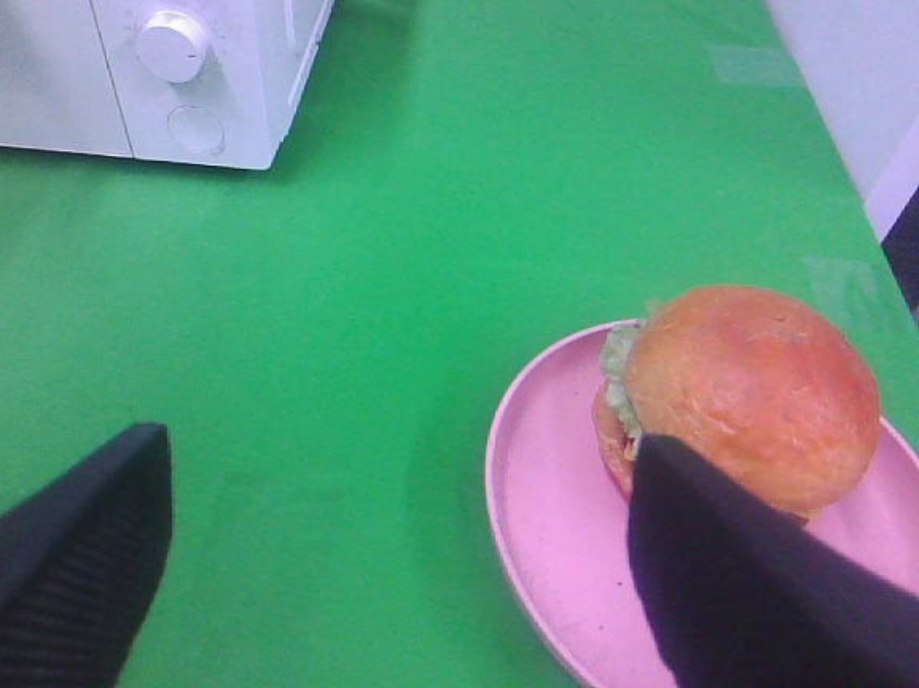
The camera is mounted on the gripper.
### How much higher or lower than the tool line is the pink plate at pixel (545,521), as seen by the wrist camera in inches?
Down: 6.4 in.

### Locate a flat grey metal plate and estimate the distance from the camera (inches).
Can't see any flat grey metal plate.

